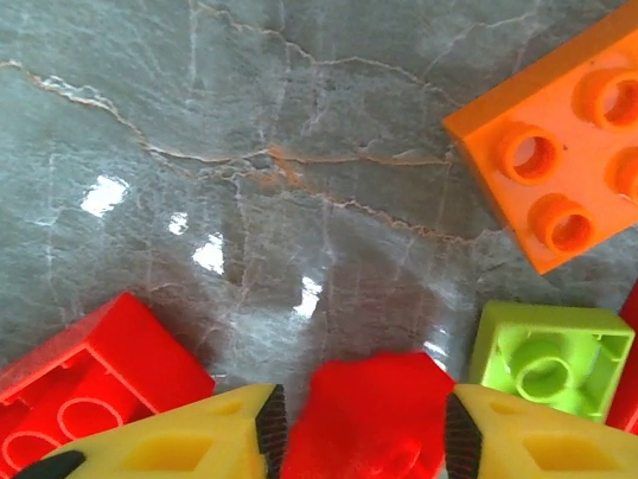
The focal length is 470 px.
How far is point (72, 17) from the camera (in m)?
0.09
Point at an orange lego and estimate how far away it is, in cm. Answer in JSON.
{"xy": [614, 115], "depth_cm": 7.7}
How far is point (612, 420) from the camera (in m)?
0.11
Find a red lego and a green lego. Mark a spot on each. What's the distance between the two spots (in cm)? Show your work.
Red lego: pixel (363, 404), depth ~ 10.1 cm
Green lego: pixel (552, 358), depth ~ 10.4 cm
Gap across the image ~ 4.3 cm
Depth gap = 10.4 - 10.1 = 0.3 cm
Distance = sqrt(gap across the image**2 + depth gap**2) = sqrt(4.3**2 + 0.3**2) = 4.3 cm
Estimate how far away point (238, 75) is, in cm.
9.1
